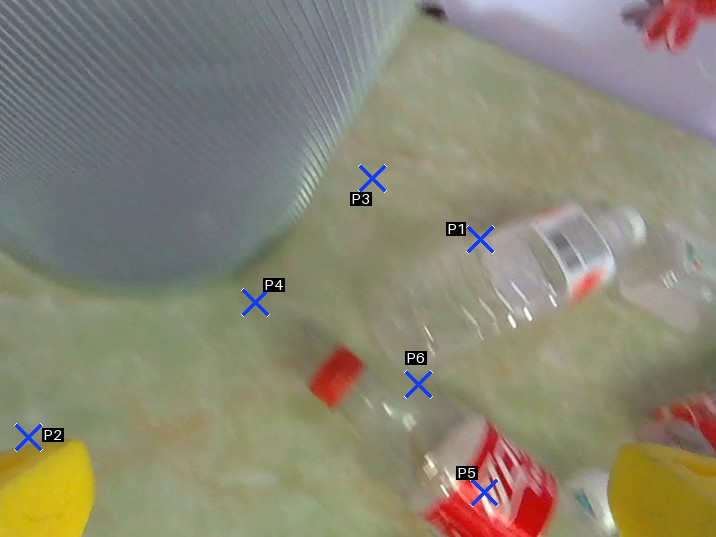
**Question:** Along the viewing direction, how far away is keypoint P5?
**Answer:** Roughly 24.3cm.

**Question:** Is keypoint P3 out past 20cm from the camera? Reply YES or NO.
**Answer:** YES.

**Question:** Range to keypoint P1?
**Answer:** Roughly 31.7cm.

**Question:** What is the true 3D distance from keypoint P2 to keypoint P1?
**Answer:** Roughly 26.1cm.

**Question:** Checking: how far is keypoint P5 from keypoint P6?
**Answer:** Roughly 8.9cm.

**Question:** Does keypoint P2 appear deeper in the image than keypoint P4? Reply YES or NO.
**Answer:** NO.

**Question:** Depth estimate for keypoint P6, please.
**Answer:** Roughly 32.3cm.

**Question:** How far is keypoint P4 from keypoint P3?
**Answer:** Roughly 13.4cm.

